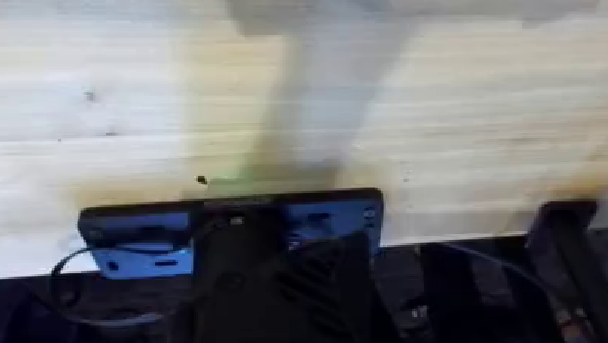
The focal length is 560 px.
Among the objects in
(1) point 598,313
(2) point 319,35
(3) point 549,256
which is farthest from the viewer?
(3) point 549,256

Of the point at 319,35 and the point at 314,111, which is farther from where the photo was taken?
the point at 314,111

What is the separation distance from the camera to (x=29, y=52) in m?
0.297

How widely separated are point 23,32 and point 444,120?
0.755 ft

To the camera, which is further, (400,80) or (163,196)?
(163,196)

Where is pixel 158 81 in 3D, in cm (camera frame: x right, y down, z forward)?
(-7.6, -4.7, 31.3)

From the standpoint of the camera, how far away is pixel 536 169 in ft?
1.256

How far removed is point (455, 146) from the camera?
36.1 cm

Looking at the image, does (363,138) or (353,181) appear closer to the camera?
(363,138)

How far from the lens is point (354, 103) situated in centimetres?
33.0

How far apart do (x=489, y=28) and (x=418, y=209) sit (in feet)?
0.498

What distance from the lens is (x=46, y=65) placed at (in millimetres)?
303

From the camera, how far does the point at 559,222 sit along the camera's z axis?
0.409m

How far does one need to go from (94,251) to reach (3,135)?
3.89 inches

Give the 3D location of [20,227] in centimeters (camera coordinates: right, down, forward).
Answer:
(-18.5, 3.8, 39.1)

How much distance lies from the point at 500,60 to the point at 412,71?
0.051 m

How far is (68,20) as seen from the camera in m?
0.285

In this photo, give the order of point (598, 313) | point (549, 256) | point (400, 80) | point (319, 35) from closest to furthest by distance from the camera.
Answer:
point (319, 35)
point (400, 80)
point (598, 313)
point (549, 256)

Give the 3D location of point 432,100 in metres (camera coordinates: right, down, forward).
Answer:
(0.078, -0.043, 0.332)

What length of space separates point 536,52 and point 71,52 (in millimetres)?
249

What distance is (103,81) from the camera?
0.311 meters

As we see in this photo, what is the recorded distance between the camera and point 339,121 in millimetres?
340

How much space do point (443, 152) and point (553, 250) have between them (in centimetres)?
13.0
